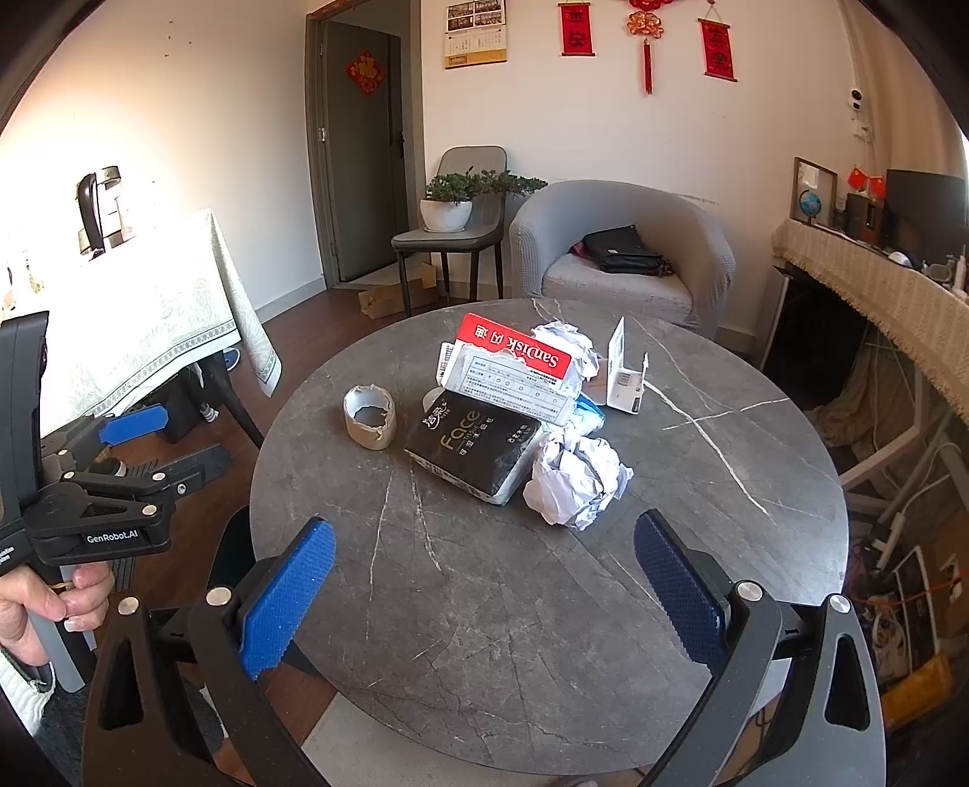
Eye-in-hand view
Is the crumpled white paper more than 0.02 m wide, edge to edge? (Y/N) Y
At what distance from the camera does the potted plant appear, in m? approximately 1.290 m
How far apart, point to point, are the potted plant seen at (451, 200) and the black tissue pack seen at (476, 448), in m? approximately 1.371 m
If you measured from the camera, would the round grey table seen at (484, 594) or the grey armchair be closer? the round grey table
